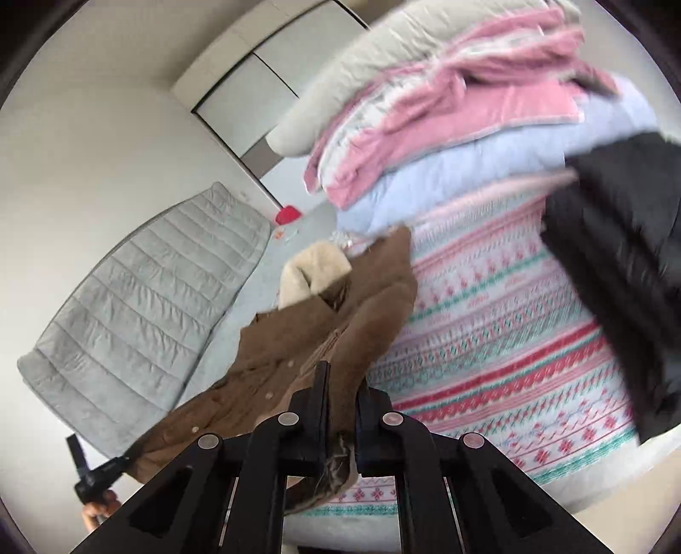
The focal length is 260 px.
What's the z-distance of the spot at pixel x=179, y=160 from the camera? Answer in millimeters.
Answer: 1605
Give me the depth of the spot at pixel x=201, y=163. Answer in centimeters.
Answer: 177.5
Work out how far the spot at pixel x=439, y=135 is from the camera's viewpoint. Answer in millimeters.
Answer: 446
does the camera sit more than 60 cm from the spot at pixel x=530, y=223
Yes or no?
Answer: No.
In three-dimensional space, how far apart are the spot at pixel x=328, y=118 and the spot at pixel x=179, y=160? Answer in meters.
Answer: 1.776
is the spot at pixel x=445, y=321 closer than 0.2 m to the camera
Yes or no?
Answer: No.
